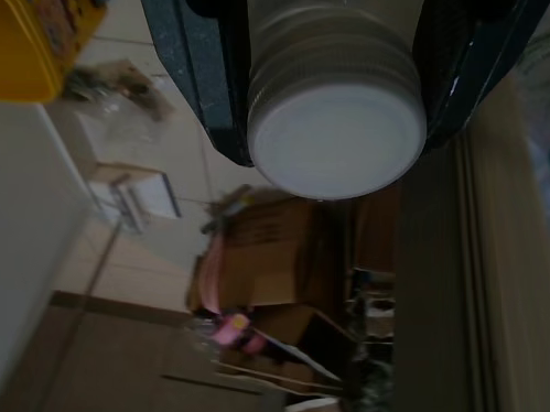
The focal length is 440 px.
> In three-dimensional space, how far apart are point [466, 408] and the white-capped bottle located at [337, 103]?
23.1 centimeters.
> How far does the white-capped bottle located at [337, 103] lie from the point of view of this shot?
7.1 centimeters.
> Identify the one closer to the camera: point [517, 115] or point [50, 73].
Point [517, 115].
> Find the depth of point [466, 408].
23.6 centimeters.
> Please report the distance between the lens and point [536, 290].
28.3 centimeters.
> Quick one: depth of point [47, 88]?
86.6 centimeters.
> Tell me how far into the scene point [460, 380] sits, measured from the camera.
24.7 centimeters.
